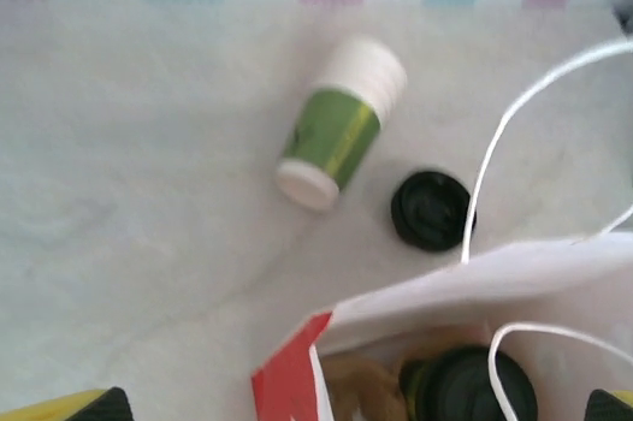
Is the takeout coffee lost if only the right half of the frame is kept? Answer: No.
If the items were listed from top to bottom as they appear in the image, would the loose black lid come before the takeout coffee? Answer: Yes.
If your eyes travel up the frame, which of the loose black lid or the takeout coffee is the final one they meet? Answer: The loose black lid.
